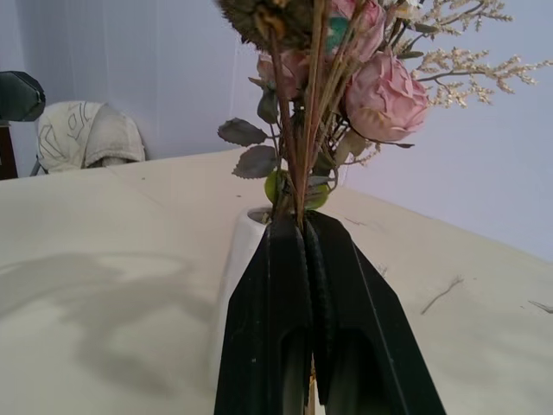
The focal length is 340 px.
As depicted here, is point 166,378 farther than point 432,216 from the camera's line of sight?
No

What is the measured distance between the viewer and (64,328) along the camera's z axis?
0.980 feet

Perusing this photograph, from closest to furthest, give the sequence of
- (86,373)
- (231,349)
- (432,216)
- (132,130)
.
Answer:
(231,349), (86,373), (432,216), (132,130)

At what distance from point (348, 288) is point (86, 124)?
1243 mm

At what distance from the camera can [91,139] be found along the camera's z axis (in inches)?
42.37

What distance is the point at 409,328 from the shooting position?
0.061 meters

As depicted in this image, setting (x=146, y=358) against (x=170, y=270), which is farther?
(x=170, y=270)

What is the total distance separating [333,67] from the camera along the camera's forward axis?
0.101m

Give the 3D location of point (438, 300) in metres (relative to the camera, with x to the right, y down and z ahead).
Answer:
(0.206, 0.115, 0.416)

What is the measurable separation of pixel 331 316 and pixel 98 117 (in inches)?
48.55

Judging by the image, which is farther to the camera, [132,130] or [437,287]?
[132,130]

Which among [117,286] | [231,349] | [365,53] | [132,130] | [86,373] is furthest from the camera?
[132,130]

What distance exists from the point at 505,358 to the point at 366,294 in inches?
14.88

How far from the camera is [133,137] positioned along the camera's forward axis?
1.157m

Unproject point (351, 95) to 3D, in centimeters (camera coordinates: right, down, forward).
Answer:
(3.9, -5.4, 16.5)

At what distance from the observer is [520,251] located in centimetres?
58.9

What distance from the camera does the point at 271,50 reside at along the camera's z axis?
0.096 meters

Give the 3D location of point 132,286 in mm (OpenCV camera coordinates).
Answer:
(-146, 84, 358)

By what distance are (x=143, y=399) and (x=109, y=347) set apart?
0.061m

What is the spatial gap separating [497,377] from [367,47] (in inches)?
13.09

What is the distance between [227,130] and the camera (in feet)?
0.671

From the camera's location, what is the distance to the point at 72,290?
33.9cm

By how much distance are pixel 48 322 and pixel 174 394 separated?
140 millimetres
